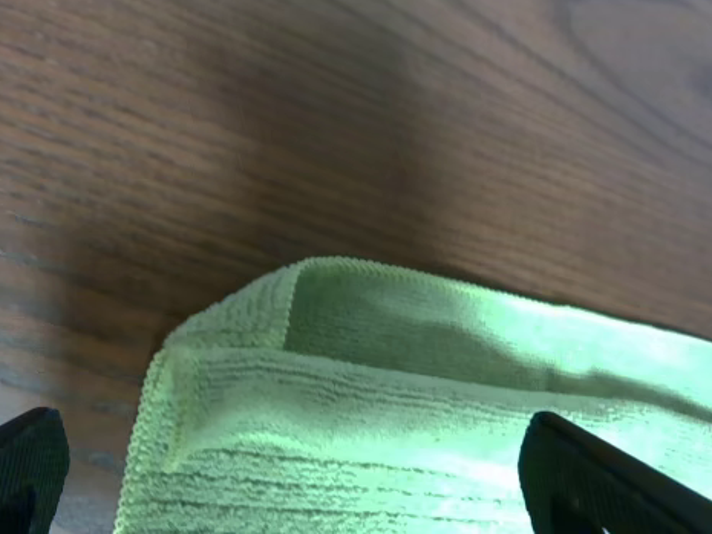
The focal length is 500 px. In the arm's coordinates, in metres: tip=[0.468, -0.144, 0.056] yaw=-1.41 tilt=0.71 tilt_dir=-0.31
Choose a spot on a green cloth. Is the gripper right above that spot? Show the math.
Green cloth: pixel (404, 351)
Spot straight below the gripper: (232, 409)
Error right in the picture ~ 0.068 m
Error up in the picture ~ 0.014 m
Picture right, in the arm's axes = (cos(yaw), sin(yaw)) = (cos(-1.41), sin(-1.41)) = (0.160, -0.987)
Picture up, in the arm's axes = (-sin(yaw), cos(yaw)) = (0.987, 0.160)
Move = error right * picture right + error up * picture up = 0.068 * (0.160, -0.987) + 0.014 * (0.987, 0.160) = (0.025, -0.065) m
Goal = tip + move = (0.468, -0.144) + (0.025, -0.065) = (0.493, -0.209) m
Length of the move = sqrt(0.025**2 + (-0.065)**2) = 0.070 m
Lined up (within 0.02 m)? 0.070 >= 0.02, so no
